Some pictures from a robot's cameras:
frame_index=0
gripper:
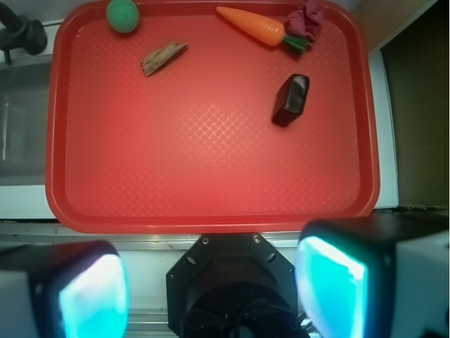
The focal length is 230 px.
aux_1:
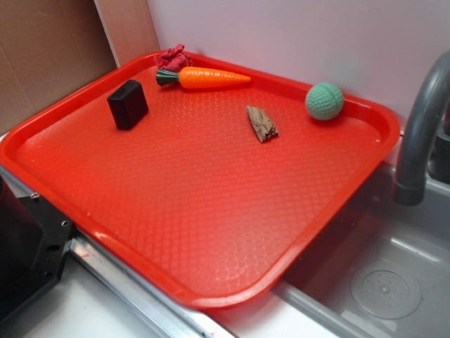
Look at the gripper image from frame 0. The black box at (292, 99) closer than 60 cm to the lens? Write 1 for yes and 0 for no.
1
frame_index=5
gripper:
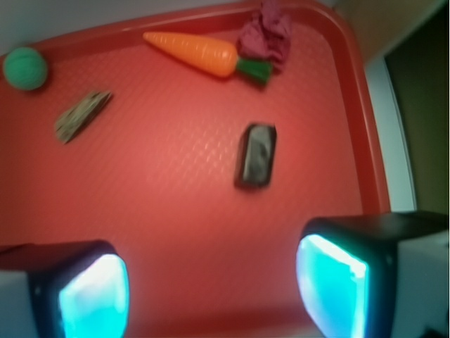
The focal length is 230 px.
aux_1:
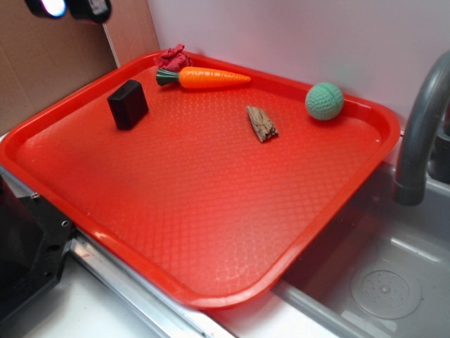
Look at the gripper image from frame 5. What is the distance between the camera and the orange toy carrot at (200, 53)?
20 cm
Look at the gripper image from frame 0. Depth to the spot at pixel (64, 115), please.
27 cm
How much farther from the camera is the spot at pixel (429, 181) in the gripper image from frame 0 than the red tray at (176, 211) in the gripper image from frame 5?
3 cm
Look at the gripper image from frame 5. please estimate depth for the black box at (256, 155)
17 cm
